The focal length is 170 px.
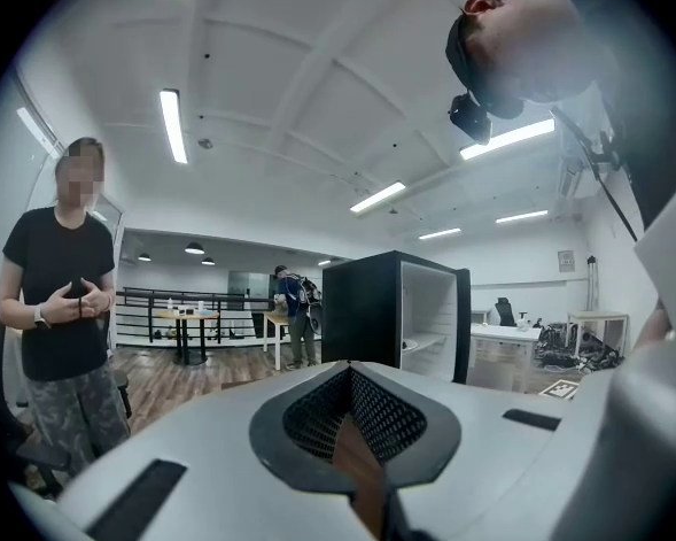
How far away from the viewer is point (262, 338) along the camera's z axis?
3563 millimetres

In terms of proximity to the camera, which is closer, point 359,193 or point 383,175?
point 383,175

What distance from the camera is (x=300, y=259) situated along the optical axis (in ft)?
16.471

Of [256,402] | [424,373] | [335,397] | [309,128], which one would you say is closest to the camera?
[256,402]

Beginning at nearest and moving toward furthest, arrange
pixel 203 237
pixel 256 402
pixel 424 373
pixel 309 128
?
1. pixel 256 402
2. pixel 424 373
3. pixel 309 128
4. pixel 203 237

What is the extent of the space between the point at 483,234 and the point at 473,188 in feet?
5.098

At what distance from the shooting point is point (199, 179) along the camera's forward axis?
272.9 centimetres

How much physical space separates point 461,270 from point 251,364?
9.562ft

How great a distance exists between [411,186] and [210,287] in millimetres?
5305

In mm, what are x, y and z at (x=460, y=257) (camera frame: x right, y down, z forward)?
(3550, -393, 4375)

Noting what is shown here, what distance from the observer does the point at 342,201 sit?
439.2 centimetres

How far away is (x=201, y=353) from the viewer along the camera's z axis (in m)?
2.305

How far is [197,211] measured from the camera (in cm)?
276.3

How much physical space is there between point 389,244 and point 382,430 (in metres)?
5.684

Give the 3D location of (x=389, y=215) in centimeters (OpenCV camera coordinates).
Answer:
(145.9, -158.2, 471.3)

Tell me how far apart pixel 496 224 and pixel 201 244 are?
7.676 meters

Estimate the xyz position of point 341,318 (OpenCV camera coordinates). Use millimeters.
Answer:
(10, 152, 532)

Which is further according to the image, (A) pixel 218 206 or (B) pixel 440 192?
(B) pixel 440 192

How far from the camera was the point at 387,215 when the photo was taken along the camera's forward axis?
15.606ft

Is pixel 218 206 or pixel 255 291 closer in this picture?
pixel 218 206

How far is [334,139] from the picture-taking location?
2.640 meters

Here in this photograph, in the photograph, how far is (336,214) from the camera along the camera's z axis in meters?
4.396

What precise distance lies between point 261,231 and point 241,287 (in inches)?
66.80
